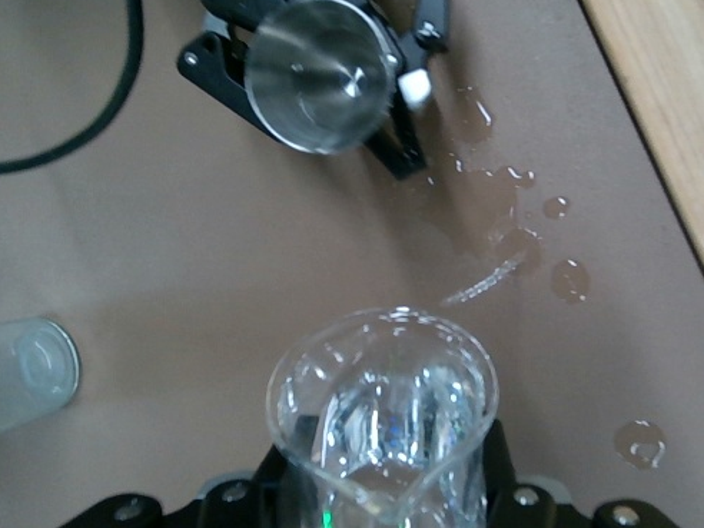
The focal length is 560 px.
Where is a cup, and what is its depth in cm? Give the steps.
Position in the image: (25, 359)
Opposite edges: (26, 319), (26, 421)
Apparent span = 421 - 319 = 102 px
Real span ≈ 6.9 cm
Distance = focal length · real span / apparent span = 560 · 6.9 / 102 = 37.9 cm
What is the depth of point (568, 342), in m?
0.30
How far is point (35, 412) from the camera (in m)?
0.38
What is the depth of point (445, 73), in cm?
30.8
